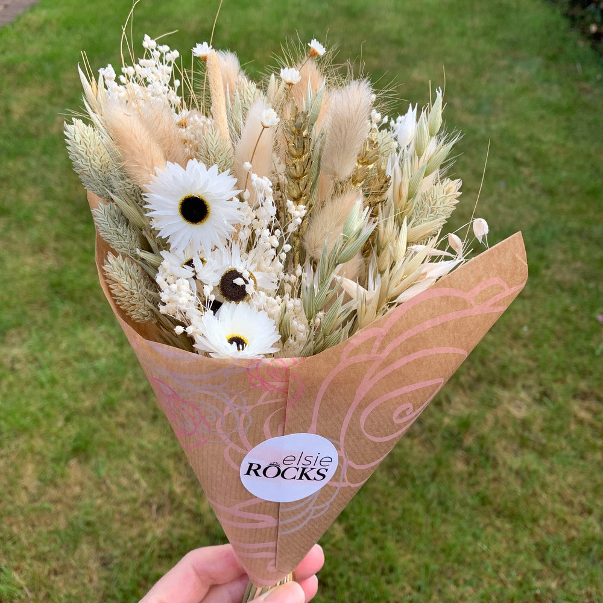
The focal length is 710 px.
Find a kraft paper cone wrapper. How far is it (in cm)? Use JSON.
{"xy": [318, 401], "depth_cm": 37.4}
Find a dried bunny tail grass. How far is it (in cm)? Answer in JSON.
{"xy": [346, 128], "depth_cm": 36.3}
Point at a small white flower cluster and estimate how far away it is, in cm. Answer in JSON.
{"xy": [146, 75], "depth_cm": 39.5}
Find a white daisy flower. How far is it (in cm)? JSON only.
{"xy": [192, 206], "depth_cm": 34.4}
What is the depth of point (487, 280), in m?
0.36
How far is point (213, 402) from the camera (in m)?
0.38
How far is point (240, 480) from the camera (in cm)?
42.0
